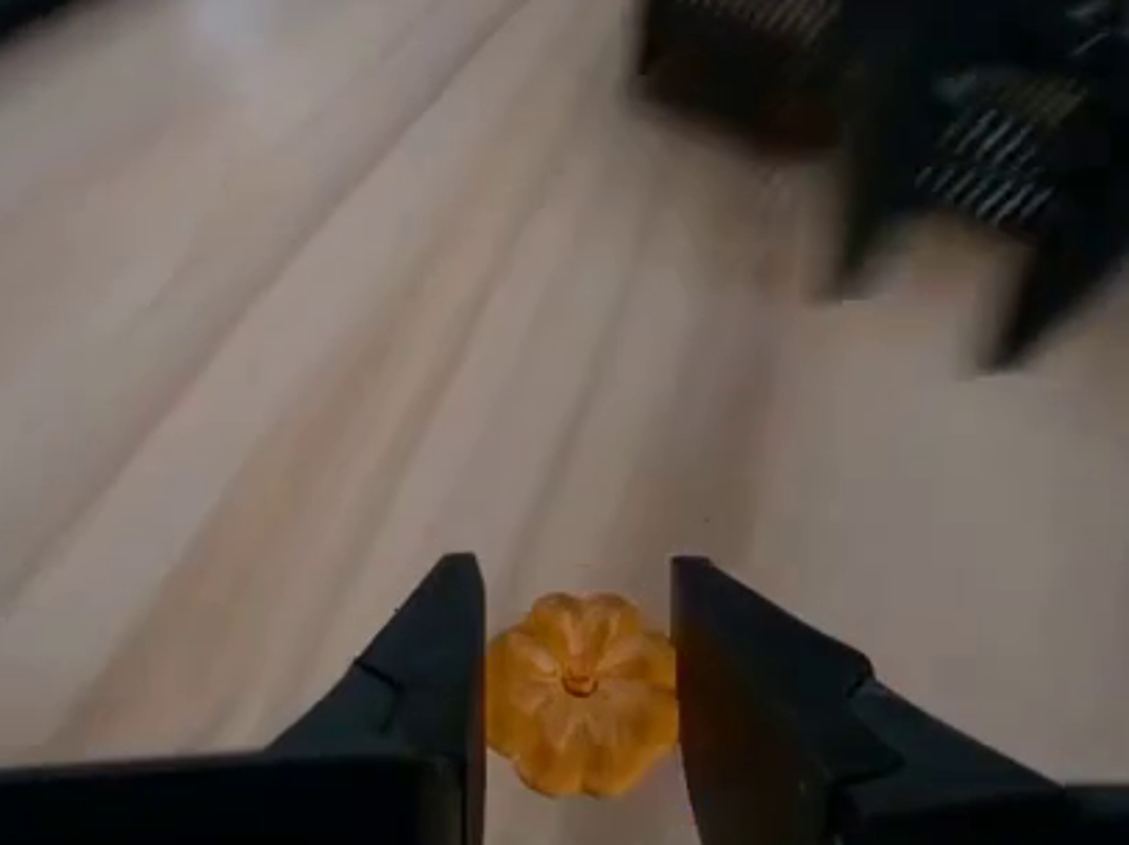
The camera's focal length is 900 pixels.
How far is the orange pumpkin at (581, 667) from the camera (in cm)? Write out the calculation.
True size ≈ 2.2 cm
Opposite edges: (581, 596), (581, 790)
Size in pixels = 790 − 596 = 194 px
Depth = focal length × true size ÷ size in pixels = 900 × 2.2 ÷ 194 = 10.2 cm
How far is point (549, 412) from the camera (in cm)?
23.9
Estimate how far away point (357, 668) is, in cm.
7.6
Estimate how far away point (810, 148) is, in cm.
36.8
